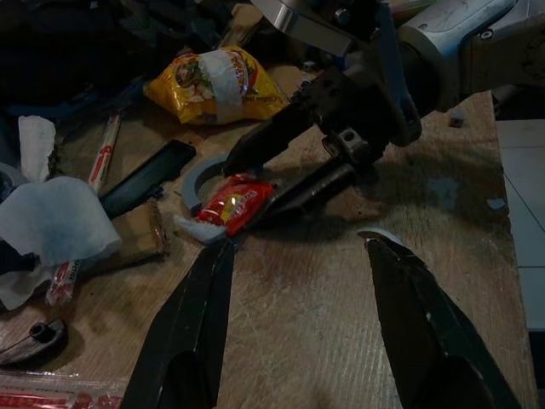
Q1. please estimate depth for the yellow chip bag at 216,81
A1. Around 11 in.

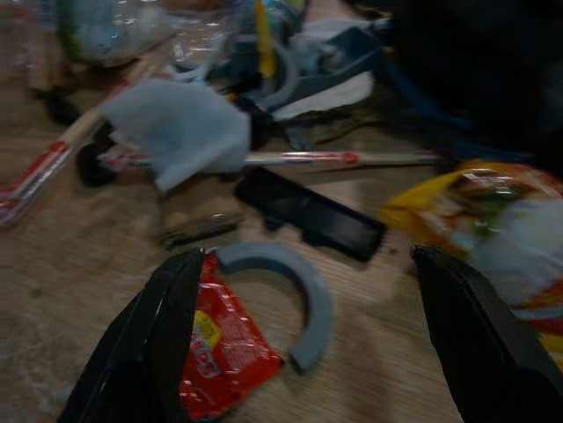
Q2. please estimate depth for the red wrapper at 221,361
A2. Around 6 in.

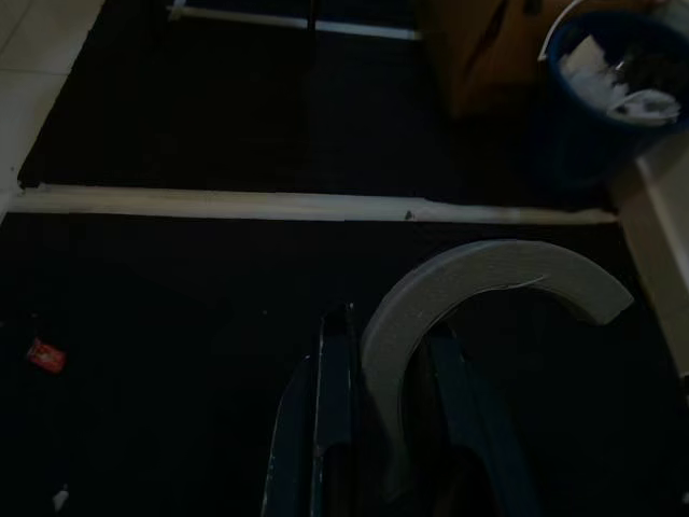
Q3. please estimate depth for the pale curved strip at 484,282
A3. Around 3 in.

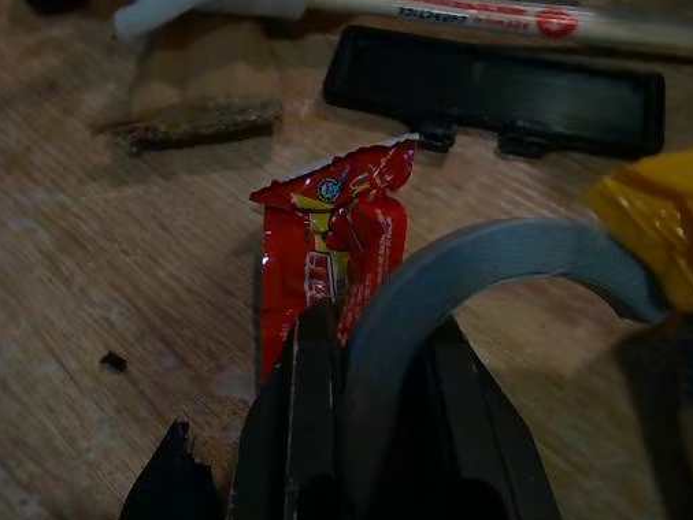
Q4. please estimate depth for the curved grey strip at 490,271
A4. Around 3 in.

